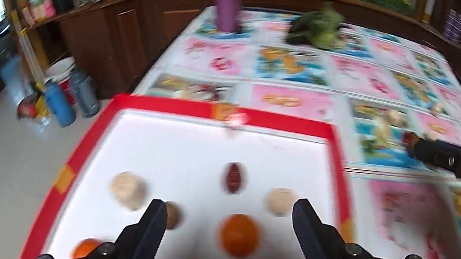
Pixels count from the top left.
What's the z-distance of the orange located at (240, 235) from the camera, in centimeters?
Approx. 14.9 centimetres.

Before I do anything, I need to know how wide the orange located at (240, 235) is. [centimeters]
Approx. 2.8 centimetres.

